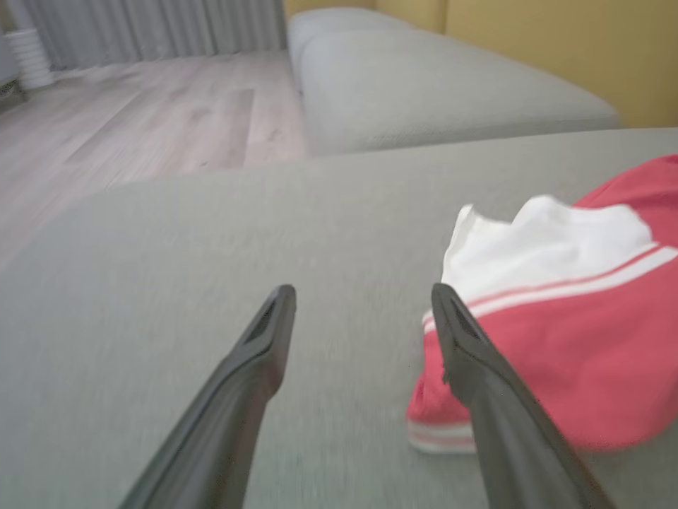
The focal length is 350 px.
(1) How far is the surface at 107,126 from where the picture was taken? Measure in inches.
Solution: Approx. 69.2 in
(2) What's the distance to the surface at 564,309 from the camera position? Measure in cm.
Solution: Approx. 15.7 cm
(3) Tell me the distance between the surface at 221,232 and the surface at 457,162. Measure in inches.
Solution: Approx. 9.6 in
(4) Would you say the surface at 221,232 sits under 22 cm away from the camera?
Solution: No
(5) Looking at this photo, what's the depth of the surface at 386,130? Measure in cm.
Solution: Approx. 56.9 cm
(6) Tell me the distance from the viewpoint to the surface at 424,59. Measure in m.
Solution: Approx. 0.819 m
